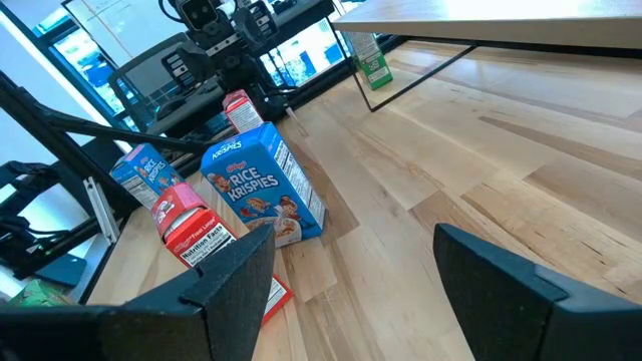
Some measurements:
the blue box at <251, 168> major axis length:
12.7 cm
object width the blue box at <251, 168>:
7.9 cm
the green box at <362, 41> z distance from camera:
54.8 cm
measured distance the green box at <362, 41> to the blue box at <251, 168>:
35.6 cm
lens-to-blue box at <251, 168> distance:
30.5 cm
